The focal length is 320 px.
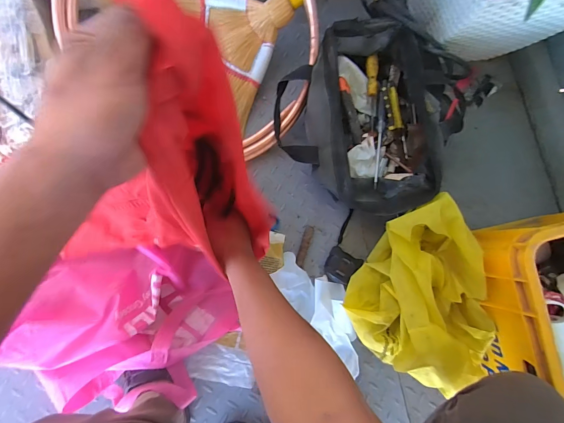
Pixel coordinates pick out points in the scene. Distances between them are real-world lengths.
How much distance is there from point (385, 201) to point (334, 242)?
5.57 inches

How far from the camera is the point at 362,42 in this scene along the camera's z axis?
2.028 ft

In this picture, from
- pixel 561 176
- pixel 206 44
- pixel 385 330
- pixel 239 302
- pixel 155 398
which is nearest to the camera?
pixel 206 44

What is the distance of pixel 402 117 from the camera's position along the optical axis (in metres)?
0.657

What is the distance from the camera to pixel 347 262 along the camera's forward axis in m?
0.642

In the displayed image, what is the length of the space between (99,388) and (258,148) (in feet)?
1.772

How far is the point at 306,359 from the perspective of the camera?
0.342 meters

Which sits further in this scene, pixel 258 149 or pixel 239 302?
pixel 258 149

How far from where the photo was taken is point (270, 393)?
340mm

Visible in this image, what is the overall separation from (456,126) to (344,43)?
275 millimetres

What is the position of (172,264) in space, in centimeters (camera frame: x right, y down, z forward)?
(-19.3, 9.3, 55.8)

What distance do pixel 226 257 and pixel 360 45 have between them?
0.480m

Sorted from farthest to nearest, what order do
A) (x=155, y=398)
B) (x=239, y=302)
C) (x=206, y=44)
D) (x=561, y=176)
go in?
1. (x=561, y=176)
2. (x=155, y=398)
3. (x=239, y=302)
4. (x=206, y=44)

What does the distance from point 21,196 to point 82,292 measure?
1.325ft

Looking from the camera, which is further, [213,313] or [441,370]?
[213,313]

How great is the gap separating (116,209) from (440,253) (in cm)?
53.0

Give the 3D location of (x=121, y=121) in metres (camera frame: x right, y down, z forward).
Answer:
(-0.100, -0.056, 0.199)

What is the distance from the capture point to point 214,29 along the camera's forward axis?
637 mm

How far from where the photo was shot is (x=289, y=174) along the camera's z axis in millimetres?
692

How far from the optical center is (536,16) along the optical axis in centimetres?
56.1

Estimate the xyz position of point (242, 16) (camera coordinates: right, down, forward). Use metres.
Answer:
(-0.077, -0.380, 0.622)

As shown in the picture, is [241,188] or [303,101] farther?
[303,101]

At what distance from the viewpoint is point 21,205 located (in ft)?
0.603
